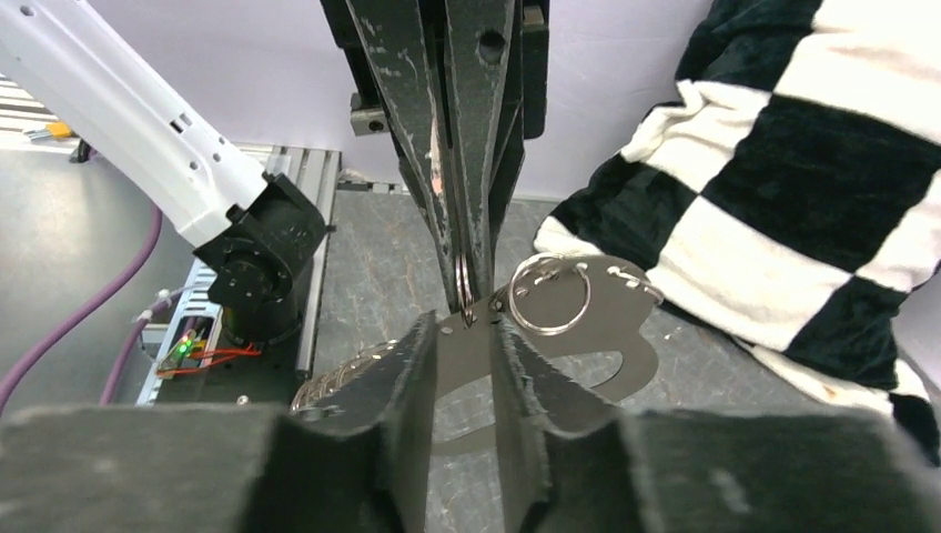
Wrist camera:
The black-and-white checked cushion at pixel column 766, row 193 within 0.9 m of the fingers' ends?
yes
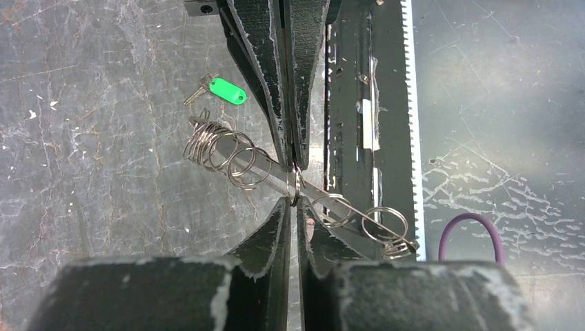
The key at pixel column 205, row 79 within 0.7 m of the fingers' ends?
yes
